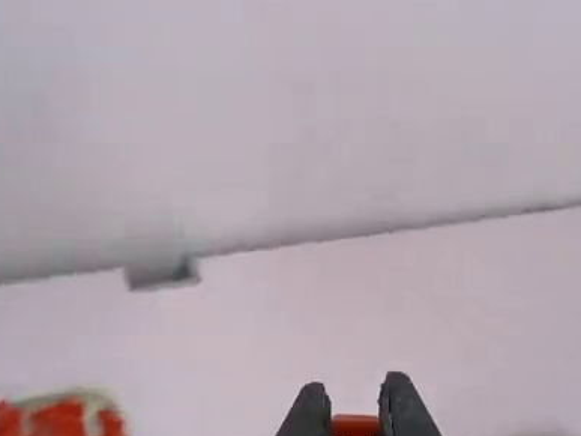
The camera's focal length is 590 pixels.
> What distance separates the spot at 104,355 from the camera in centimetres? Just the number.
47.5
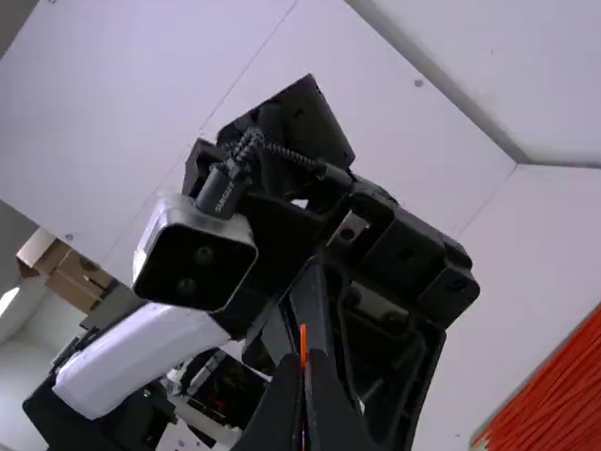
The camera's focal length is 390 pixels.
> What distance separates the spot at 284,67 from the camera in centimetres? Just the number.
79.9
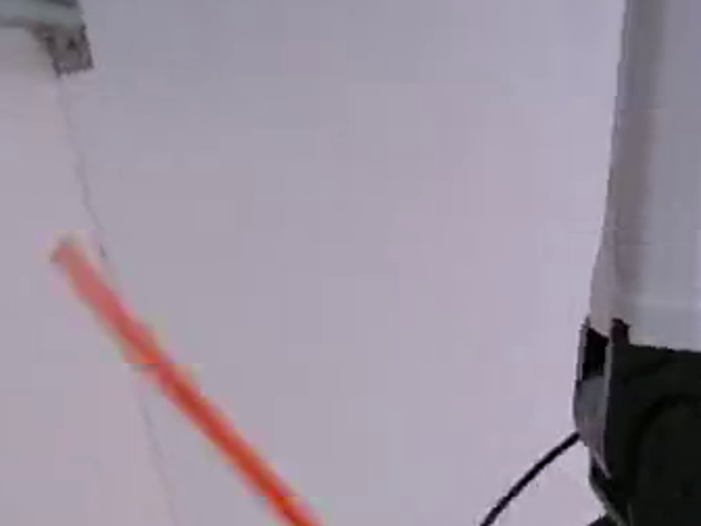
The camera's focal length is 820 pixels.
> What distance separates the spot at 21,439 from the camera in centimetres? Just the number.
63.9
